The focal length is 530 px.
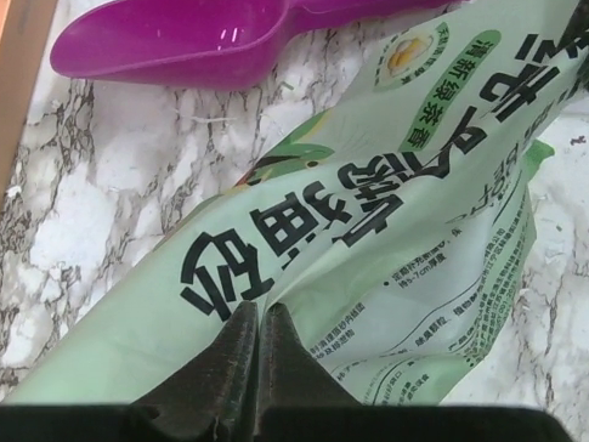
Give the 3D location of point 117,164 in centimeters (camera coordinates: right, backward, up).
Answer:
(-10.2, -30.3, 3.2)

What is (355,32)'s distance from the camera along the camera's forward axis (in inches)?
12.32

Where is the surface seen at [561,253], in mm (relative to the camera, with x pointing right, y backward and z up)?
(157, -309, -19)

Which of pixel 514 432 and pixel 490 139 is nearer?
pixel 514 432

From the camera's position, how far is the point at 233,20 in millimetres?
293

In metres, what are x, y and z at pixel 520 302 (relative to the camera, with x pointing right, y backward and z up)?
(0.132, -0.306, -0.048)

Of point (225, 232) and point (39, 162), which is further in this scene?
point (39, 162)

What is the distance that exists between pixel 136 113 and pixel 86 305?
114mm

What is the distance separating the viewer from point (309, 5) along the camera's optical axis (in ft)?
0.893

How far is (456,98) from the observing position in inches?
7.20

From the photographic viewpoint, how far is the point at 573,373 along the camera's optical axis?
0.998 ft

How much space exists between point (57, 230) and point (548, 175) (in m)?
0.287

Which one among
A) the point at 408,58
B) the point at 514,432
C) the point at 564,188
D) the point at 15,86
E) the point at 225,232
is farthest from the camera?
the point at 564,188

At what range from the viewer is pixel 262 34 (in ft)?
0.928

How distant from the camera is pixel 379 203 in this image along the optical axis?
15.2cm

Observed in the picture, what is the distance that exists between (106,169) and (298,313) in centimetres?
19.9

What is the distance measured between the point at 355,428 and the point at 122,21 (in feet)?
0.944

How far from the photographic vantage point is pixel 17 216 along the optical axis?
299 mm

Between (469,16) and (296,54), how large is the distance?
0.132m

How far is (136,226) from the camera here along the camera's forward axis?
301mm

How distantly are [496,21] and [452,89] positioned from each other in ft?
0.091

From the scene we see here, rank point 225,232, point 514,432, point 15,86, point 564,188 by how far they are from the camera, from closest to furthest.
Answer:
1. point 514,432
2. point 225,232
3. point 15,86
4. point 564,188

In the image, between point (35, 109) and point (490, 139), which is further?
point (35, 109)
